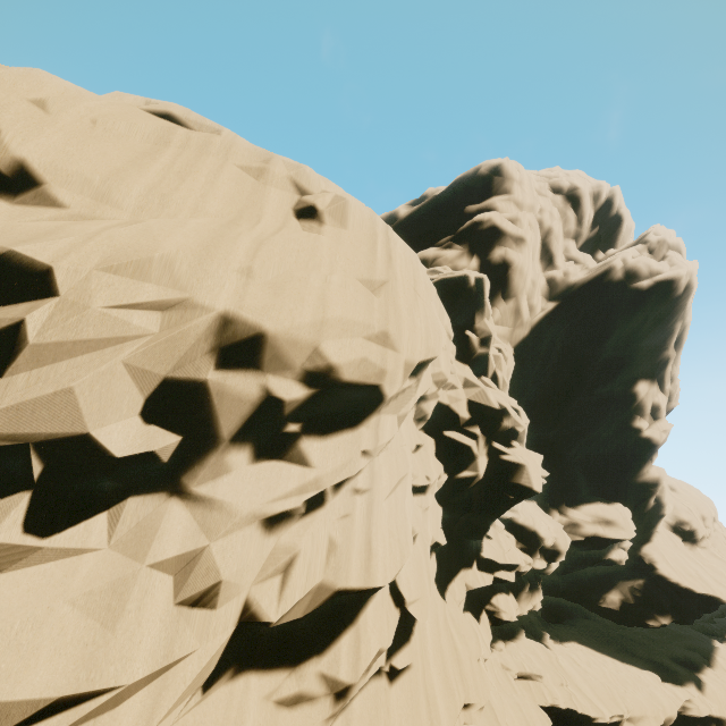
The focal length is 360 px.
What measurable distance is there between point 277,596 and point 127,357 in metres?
4.22

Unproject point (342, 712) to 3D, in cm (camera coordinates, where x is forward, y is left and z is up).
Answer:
(775, 45, -747)

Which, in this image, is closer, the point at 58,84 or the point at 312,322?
the point at 312,322

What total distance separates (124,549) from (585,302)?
29988 millimetres

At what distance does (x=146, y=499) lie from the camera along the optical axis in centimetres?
528

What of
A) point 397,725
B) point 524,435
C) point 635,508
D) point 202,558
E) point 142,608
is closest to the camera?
point 142,608

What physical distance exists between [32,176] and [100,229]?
1961 millimetres

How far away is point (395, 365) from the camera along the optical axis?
7.26 meters

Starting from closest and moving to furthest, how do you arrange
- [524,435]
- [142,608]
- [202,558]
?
[142,608] → [202,558] → [524,435]

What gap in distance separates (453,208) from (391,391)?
22.3 meters

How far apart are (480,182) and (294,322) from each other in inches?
1004

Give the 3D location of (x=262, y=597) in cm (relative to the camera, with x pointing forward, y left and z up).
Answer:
(553, 153, -357)

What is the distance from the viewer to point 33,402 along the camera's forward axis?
14.1ft

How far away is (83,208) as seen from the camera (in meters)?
6.16

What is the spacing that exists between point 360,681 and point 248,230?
31.1ft

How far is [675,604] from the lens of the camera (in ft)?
93.1

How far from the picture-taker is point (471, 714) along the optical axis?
10805 millimetres

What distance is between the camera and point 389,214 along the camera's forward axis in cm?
2806

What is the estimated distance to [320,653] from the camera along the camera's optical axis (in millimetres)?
6578

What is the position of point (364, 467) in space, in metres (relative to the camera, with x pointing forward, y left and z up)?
(7.70, -0.04, -2.23)

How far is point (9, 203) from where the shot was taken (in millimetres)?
5953

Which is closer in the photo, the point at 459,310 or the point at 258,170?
the point at 258,170

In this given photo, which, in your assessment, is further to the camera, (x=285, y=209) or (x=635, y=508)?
(x=635, y=508)
